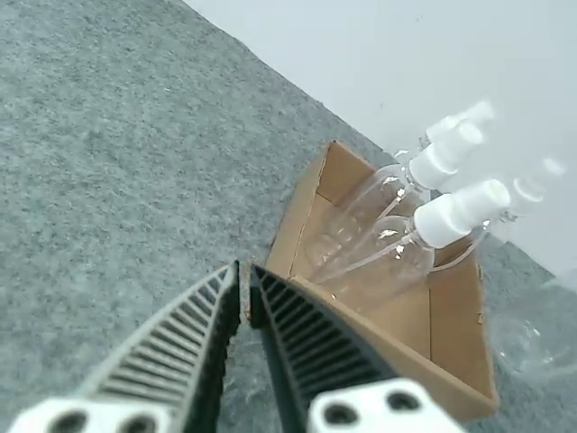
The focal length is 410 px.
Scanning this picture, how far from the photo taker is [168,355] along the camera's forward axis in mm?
90

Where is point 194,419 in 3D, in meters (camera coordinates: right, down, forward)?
(-0.017, 0.037, 0.076)

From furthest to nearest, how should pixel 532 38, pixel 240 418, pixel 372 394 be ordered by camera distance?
pixel 532 38, pixel 240 418, pixel 372 394

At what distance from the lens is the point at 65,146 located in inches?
9.05

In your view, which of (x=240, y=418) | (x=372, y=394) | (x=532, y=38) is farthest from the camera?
(x=532, y=38)

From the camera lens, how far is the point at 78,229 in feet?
0.68

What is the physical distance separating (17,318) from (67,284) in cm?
2.4

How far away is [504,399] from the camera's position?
284 mm

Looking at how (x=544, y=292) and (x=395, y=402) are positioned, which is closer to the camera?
(x=395, y=402)

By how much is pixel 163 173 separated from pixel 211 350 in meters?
0.18

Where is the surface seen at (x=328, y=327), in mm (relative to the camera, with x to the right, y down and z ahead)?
(10, 27, 102)

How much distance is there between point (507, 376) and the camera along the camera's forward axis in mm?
297

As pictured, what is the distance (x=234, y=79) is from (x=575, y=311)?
379 mm

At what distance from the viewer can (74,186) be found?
8.64 inches

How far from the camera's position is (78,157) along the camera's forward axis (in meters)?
0.23

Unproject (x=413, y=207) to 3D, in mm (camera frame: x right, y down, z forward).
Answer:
(74, -7, 240)

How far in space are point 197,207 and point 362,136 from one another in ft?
0.88

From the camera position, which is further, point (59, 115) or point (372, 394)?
point (59, 115)

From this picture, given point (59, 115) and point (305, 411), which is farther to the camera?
point (59, 115)

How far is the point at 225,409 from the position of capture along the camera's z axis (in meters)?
0.19

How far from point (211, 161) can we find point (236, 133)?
48 mm

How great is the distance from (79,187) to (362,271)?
162 mm

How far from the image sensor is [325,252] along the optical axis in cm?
29.2
